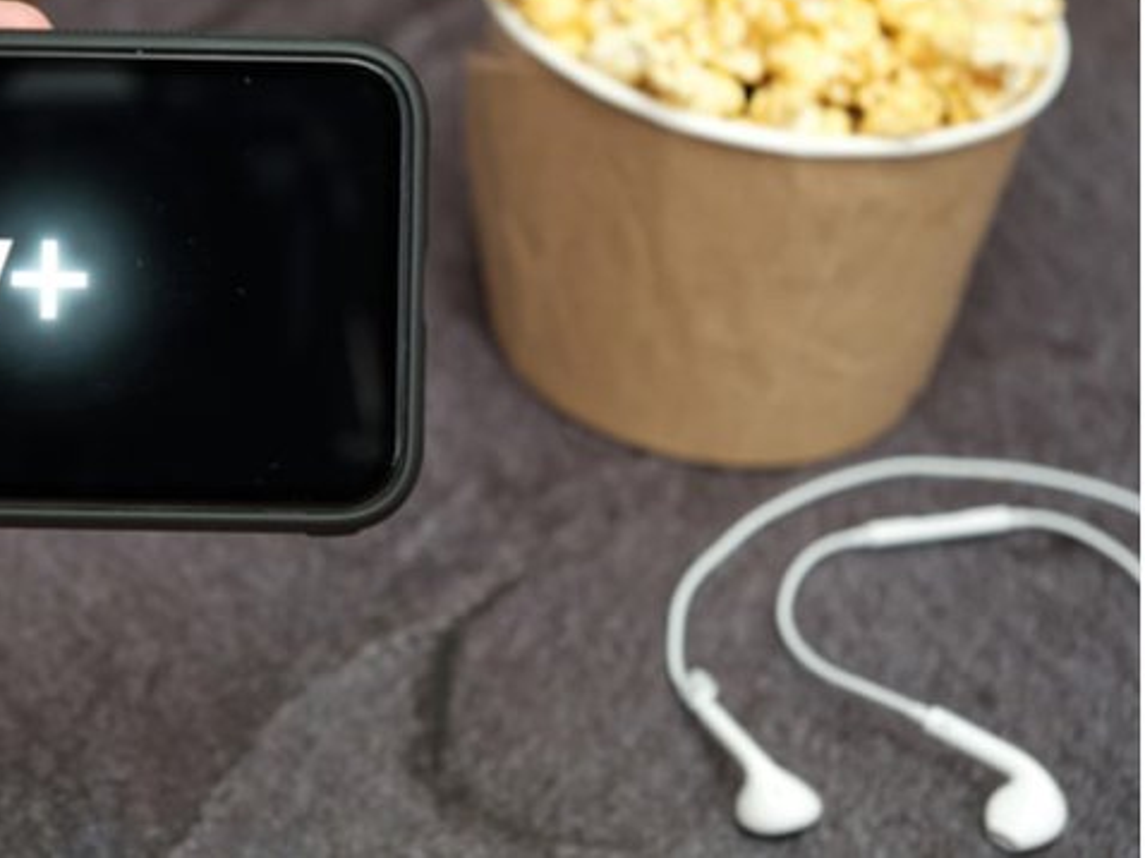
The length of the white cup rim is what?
roughly 117 mm
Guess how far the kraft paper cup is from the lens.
roughly 756 mm
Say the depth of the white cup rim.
roughly 728 mm
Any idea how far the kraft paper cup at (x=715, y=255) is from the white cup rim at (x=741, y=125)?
roughly 39 mm
